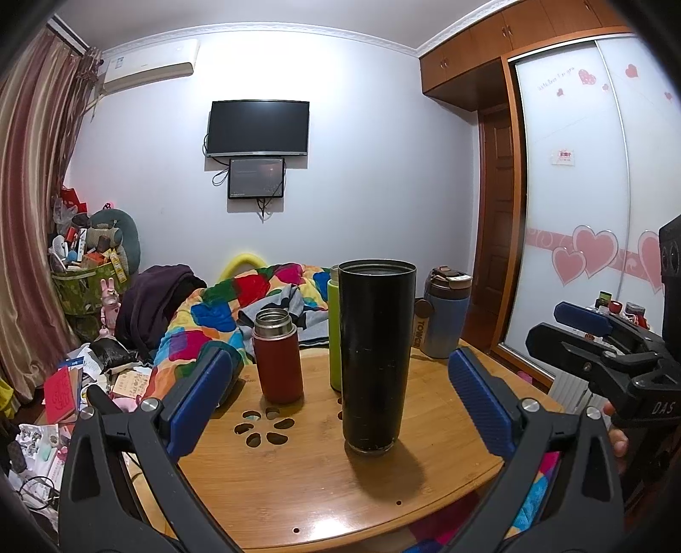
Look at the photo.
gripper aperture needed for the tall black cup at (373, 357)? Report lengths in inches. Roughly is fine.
Around 2 inches.
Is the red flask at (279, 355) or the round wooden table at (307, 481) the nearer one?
The round wooden table.
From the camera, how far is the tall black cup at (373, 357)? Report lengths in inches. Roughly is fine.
Around 8 inches.
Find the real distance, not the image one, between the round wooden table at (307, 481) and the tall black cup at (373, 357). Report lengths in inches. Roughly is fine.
Around 6 inches.
